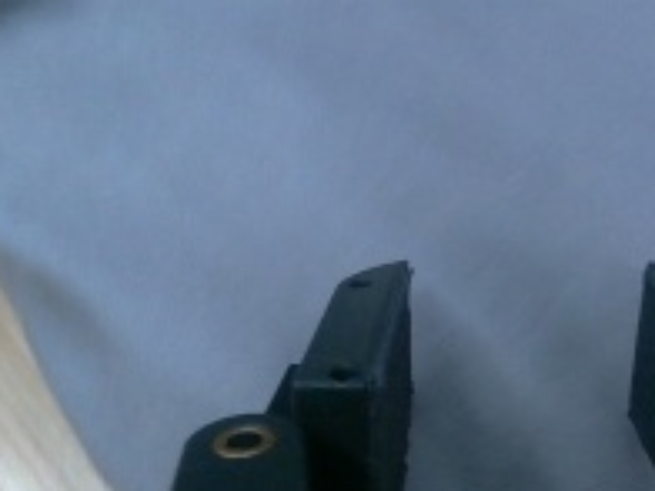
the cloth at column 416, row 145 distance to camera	14 centimetres
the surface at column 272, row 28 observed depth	17 centimetres
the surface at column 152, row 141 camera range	15 centimetres
